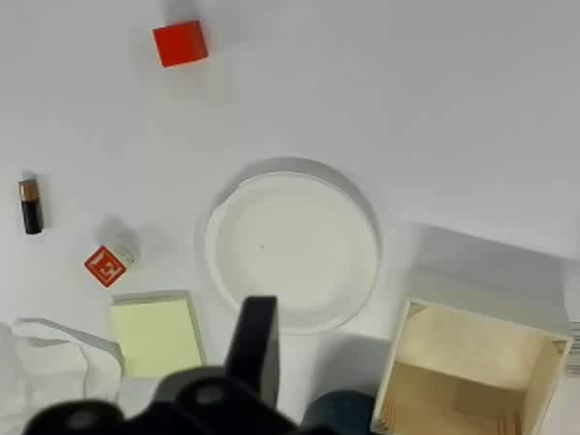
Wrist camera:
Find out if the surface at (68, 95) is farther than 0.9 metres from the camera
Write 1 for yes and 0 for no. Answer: 0
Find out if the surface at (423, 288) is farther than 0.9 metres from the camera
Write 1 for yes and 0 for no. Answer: 0
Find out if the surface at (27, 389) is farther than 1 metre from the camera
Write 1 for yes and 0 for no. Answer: 0
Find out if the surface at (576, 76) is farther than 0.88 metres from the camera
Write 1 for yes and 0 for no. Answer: 0
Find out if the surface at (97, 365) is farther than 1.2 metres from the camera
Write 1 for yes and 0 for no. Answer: 0
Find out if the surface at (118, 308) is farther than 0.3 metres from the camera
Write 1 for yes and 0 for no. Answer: 1
